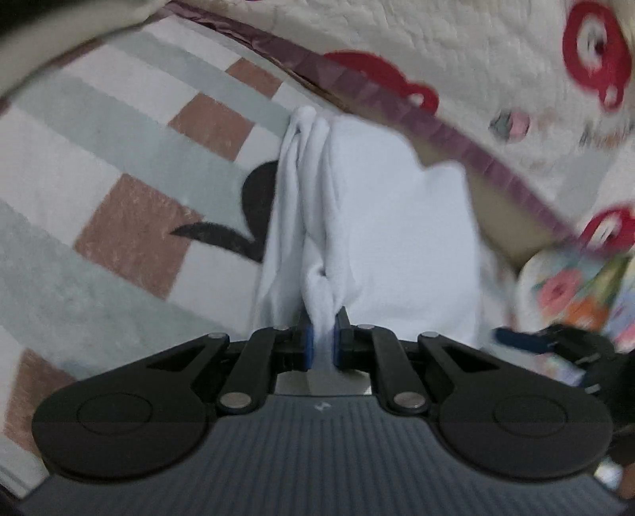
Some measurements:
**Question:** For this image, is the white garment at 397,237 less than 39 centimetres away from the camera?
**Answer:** yes

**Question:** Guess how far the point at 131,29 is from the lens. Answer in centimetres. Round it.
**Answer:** 23 centimetres

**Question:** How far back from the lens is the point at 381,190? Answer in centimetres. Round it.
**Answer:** 25 centimetres

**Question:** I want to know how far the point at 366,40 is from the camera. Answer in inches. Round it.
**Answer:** 14 inches

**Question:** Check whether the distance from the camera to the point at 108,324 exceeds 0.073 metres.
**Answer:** yes

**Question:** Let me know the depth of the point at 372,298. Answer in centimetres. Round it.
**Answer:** 19 centimetres

